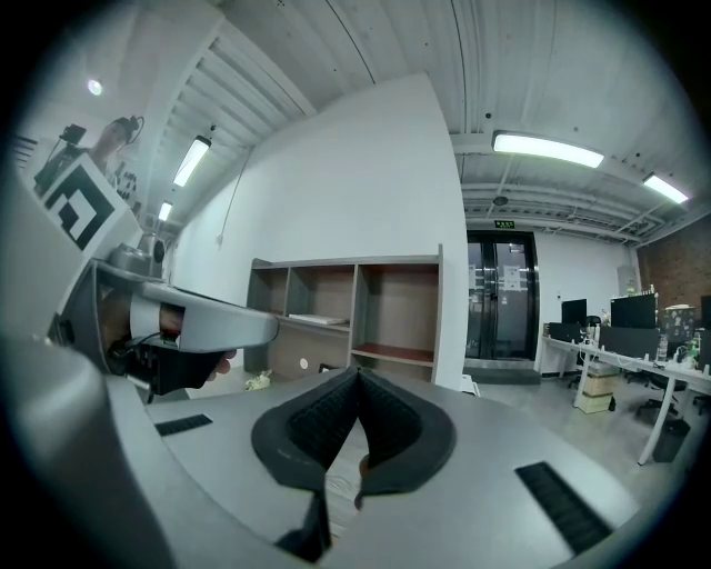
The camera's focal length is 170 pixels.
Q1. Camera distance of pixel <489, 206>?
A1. 2201 mm

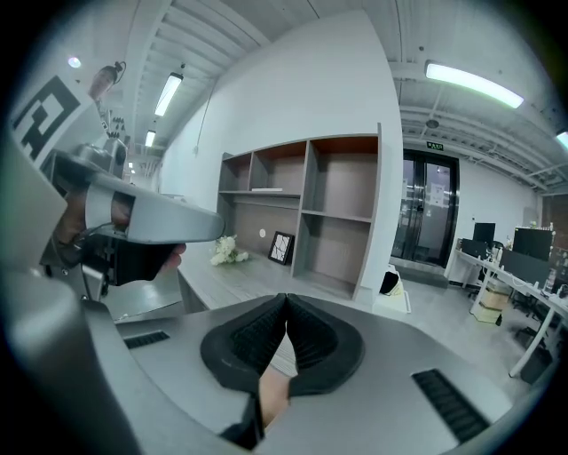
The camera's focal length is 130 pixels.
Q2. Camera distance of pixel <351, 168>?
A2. 497 mm

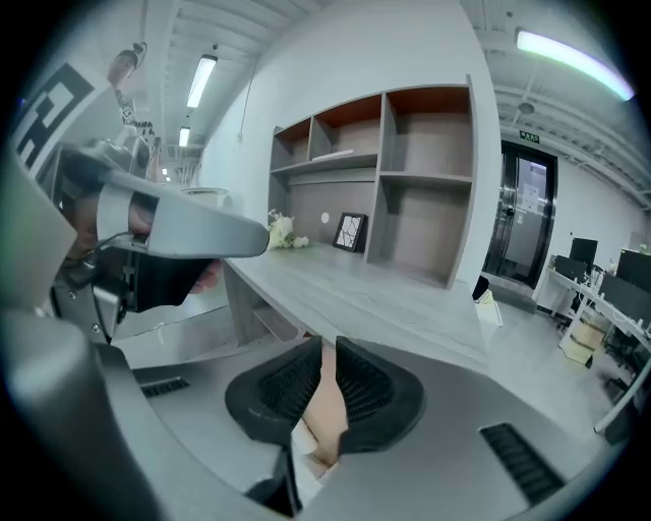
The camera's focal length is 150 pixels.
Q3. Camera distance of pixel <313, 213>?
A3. 766 mm

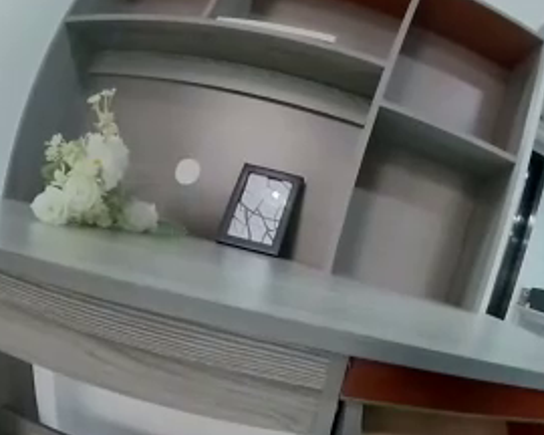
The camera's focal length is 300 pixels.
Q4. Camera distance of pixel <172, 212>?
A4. 638 mm

